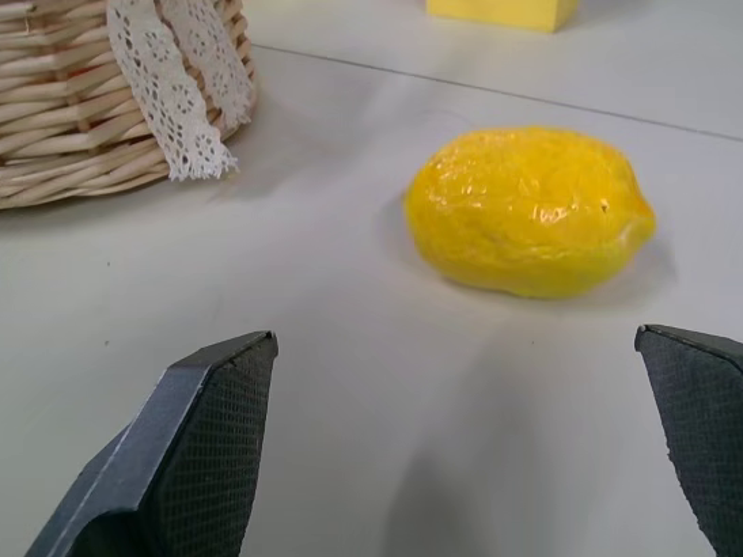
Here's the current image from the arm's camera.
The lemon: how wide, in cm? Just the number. 7.7
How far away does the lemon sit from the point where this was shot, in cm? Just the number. 15.5
